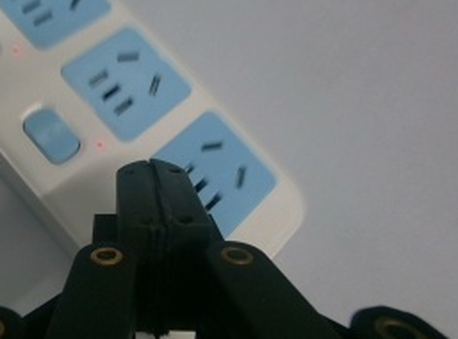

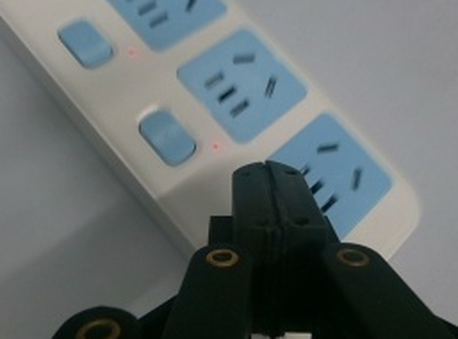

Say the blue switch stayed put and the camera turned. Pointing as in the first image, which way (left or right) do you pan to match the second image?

Left.

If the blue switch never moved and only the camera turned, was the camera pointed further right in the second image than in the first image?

No.

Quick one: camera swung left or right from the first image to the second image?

Left.

